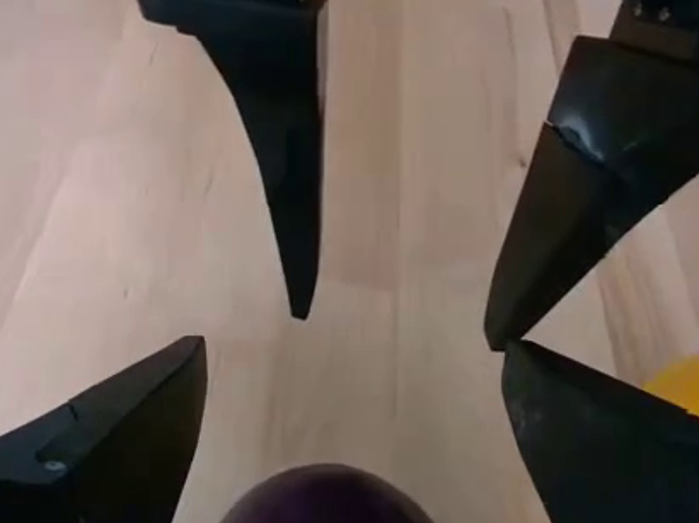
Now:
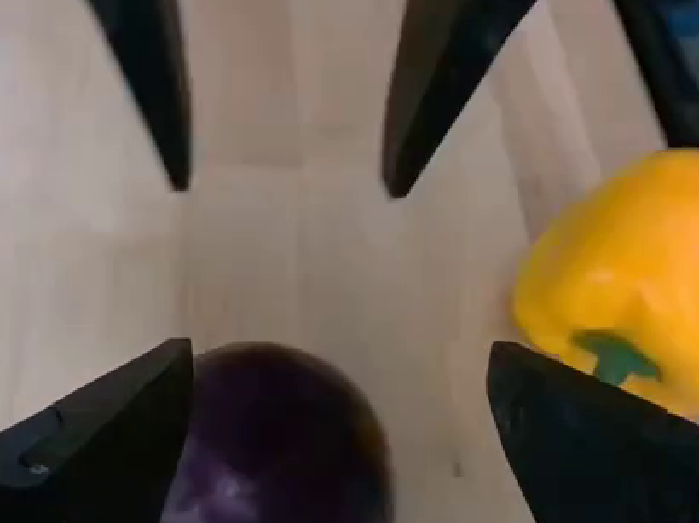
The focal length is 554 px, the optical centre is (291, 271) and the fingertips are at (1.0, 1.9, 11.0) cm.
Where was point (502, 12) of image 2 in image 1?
[626, 210]
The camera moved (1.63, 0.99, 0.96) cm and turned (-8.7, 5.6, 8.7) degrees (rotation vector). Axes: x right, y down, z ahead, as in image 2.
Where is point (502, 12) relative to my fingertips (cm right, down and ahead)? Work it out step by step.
Same point in image 1: (626, 210)
Lens distortion: small
With the camera's turn undone = (626, 210) rotated by (8.7, -5.6, -8.7) degrees = (547, 83)
Disparity in y = 83 - 12 = 71 px
Pixels from centre = 83 - 271 = -188 px
Depth = (focal length * move down - pixels from centre * move ahead) / disparity = (554 * 0.99 - (-188) * 0.96) / 71 = (548.46 - (-180.48)) / 71 = 728.94 / 71 = 10.3 cm
Right of the camera = (x - centre x) * depth / focal length = (502 - 291) * 10.3 / 554 = 3.9 cm
Down from the camera = (y - centre y) * depth / focal length = (12 - 271) * 10.3 / 554 = -4.8 cm
From the fingertips = (right, down, depth) - fingertips = (3.9, -4.8, 10.3) - (1.0, 1.9, 11.0) = (2.9, -6.7, -0.7) cm
Between the fingers? no
